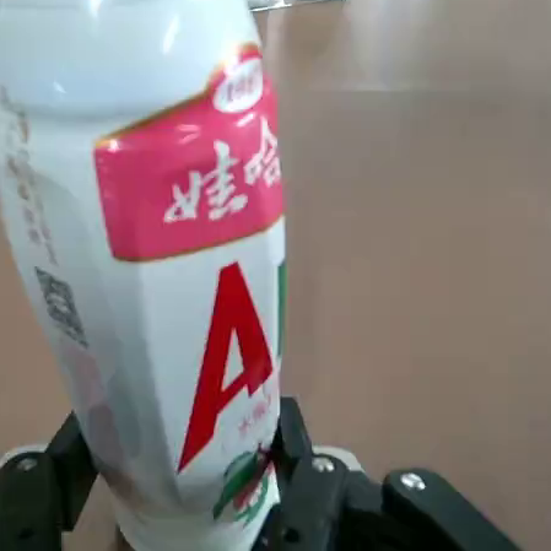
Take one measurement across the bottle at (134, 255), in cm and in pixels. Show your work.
Physical size ~ 4.8 cm
Edges: (16, 263), (283, 246)
Size in pixels = sqrt((283 - 16)**2 + (263 - 246)**2) = 268 px
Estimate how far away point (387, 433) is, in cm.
19.6
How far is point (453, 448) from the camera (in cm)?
18.9
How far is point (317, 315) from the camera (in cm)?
24.8
